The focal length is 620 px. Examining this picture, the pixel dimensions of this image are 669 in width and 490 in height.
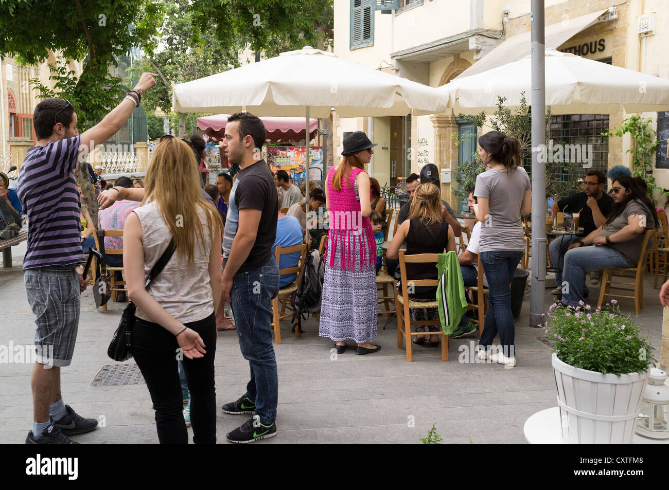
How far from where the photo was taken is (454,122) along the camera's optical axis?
17.0 m

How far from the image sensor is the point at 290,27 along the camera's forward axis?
13633 mm

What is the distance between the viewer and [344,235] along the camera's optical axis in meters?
5.29

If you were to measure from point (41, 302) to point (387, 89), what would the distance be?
405 cm

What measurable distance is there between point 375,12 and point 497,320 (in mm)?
16241

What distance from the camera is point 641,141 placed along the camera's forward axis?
10.2 metres

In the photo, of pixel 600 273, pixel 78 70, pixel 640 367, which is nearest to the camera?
pixel 640 367

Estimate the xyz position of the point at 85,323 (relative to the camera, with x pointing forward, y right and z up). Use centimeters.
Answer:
(658, -266, -84)

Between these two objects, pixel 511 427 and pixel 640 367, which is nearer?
pixel 640 367

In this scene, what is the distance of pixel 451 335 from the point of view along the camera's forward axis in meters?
5.76

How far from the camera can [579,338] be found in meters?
2.71

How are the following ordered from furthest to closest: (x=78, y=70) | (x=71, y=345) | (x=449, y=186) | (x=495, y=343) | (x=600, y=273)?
(x=78, y=70) > (x=449, y=186) > (x=600, y=273) > (x=495, y=343) > (x=71, y=345)

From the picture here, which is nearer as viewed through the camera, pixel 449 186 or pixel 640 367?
pixel 640 367

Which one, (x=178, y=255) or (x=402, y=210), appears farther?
(x=402, y=210)

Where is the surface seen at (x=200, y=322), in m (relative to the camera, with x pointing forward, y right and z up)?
(2.81, -0.61, -0.35)

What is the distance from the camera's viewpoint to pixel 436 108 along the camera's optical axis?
6.99 meters

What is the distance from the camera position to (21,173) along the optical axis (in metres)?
3.35

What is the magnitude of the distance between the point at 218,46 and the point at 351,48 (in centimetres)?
804

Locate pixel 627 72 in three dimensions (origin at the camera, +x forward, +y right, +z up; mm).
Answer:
(7188, 3425, 2020)

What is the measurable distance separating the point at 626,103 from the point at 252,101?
411 centimetres

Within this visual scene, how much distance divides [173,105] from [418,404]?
467 cm

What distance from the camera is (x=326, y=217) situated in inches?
326

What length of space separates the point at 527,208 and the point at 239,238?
2.79 meters
